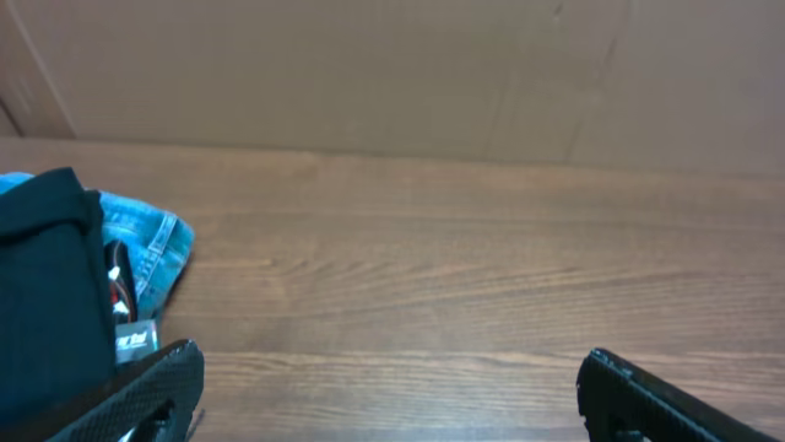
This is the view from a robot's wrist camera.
**Question:** In the image, is the fabric at (x=156, y=235) up or down from the black garment at (x=55, y=308)?
**Answer:** up

**Question:** Would 9 in of travel straight ahead put the fingertips short of the black garment at (x=55, y=308)? True or false?
**Answer:** False.

**Question:** When the fabric at (x=156, y=235) is moved over to the black garment at (x=55, y=308), does it end up farther from the camera or closer to it?
**Answer:** closer

